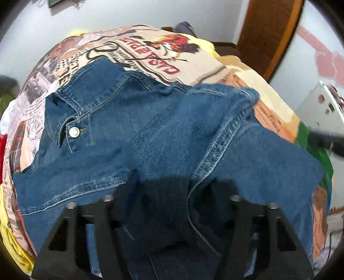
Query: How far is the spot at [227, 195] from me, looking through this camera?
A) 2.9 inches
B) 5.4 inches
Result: A
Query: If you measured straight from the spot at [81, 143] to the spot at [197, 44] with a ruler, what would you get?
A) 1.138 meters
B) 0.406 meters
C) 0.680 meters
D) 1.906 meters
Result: B
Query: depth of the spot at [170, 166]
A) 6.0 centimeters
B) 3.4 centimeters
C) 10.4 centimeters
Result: C
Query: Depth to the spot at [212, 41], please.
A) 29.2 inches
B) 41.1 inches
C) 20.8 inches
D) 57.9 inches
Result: D
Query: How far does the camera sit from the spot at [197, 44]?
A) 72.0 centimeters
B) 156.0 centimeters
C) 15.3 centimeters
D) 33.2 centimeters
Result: D
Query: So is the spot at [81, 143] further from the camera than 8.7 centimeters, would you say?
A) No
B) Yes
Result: B
